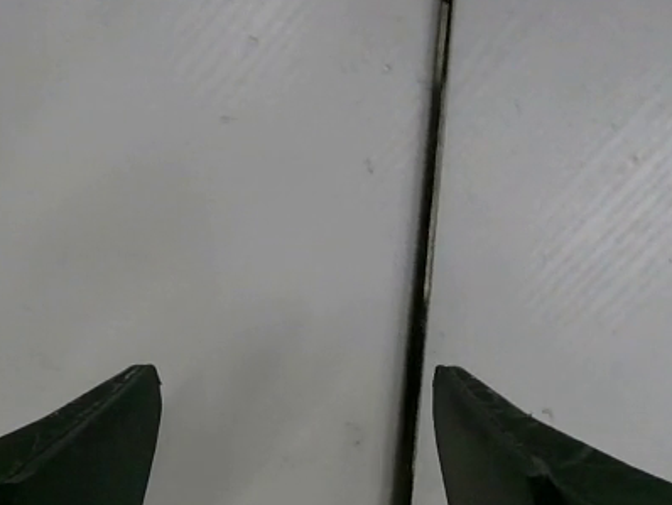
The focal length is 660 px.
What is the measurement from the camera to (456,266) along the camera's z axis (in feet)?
0.690

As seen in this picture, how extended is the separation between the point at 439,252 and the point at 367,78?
0.188ft

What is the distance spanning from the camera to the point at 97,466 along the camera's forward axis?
10.5 centimetres

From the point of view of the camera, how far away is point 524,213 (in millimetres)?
210

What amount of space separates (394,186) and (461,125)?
0.027 meters

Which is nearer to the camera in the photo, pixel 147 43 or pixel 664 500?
pixel 664 500

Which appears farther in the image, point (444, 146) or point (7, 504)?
point (444, 146)

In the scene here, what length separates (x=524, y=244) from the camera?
211mm

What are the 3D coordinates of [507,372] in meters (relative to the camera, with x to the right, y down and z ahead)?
(0.056, 0.039, 0.214)

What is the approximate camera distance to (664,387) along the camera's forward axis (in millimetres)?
218

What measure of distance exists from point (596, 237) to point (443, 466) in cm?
10.9

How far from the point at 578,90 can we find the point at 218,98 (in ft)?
0.358

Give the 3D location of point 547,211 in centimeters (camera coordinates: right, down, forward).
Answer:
(6.6, -1.2, 21.0)

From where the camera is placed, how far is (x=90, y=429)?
0.339 feet

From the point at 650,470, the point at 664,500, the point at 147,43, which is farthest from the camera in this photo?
the point at 650,470

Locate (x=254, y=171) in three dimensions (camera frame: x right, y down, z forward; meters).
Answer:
(-0.025, -0.024, 0.204)

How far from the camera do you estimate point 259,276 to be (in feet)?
0.679

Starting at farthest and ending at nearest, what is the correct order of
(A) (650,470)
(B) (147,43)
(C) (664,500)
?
(A) (650,470)
(B) (147,43)
(C) (664,500)

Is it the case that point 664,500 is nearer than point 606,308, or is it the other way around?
point 664,500

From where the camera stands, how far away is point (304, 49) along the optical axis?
0.661 ft

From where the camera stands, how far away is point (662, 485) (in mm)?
80

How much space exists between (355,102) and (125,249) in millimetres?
83

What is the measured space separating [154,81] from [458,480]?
5.67 inches
